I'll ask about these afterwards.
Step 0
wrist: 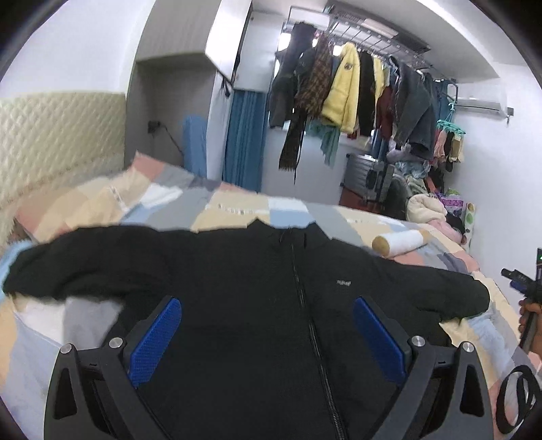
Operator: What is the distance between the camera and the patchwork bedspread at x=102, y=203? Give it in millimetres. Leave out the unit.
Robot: 504
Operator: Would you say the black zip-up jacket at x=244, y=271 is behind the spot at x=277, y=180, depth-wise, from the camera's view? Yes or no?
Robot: no
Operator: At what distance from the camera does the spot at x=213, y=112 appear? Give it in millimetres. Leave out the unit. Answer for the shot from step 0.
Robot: 1305
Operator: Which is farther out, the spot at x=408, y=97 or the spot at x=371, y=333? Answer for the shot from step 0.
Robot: spot at x=408, y=97
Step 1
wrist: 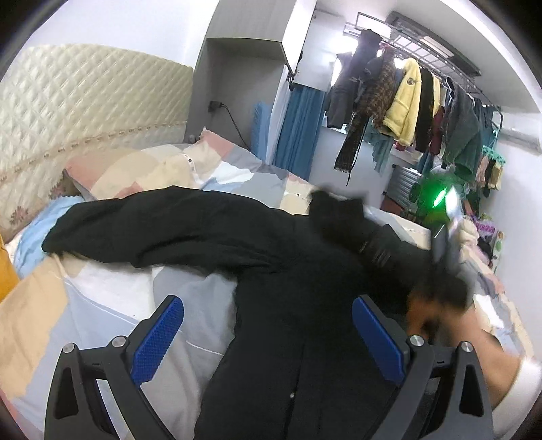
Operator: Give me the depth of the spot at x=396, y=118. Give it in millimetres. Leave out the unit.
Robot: 1021
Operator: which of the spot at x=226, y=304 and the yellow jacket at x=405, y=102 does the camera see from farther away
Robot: yellow jacket at x=405, y=102
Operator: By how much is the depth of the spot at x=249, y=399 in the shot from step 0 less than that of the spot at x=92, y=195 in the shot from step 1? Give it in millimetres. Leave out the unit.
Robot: 215
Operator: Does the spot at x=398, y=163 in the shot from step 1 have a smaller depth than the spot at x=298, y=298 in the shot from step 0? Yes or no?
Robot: no
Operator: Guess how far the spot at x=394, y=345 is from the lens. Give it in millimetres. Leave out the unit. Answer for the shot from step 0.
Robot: 65
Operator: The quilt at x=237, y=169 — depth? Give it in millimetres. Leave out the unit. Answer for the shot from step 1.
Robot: 851
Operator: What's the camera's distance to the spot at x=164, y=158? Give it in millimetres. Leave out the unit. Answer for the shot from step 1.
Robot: 557
